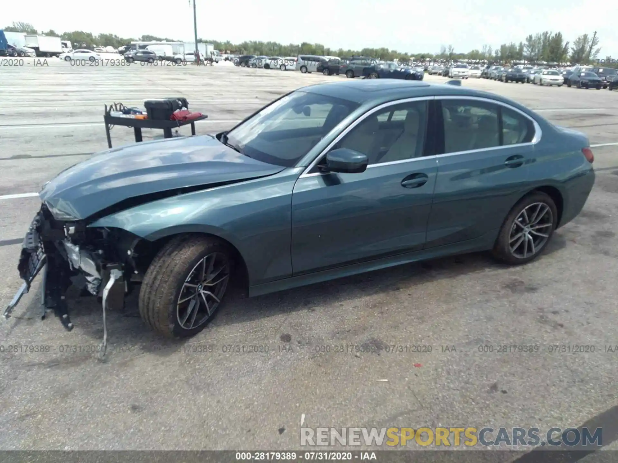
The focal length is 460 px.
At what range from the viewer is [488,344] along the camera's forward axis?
329 cm

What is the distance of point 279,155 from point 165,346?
160 centimetres

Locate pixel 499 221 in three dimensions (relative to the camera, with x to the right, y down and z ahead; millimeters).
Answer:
(1729, -89, 4191)

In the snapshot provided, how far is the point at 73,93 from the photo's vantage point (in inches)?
735

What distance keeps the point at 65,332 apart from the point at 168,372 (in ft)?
2.95

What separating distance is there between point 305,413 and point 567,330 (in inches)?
85.5

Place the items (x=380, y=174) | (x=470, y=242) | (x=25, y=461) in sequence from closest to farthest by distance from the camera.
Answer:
(x=25, y=461), (x=380, y=174), (x=470, y=242)

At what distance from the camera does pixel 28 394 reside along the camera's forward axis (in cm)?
269

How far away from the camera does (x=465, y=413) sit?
267 centimetres

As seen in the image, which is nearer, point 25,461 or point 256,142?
point 25,461

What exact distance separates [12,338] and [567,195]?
15.9 ft

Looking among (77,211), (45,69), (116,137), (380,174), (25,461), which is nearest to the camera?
(25,461)

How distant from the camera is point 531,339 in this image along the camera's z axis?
336 cm

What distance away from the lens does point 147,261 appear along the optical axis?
10.0ft

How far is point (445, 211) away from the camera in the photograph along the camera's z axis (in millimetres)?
3820

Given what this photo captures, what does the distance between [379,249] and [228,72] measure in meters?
40.1

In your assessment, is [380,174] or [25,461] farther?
[380,174]

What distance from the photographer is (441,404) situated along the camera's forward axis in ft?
8.96

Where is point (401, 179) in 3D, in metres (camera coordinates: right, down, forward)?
(0.72, -0.40, 3.57)

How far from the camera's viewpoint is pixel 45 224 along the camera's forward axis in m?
3.12

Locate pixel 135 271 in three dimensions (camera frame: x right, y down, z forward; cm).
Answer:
(-113, 26, 302)

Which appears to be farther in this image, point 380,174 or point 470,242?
point 470,242

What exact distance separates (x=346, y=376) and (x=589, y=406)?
1.45 metres
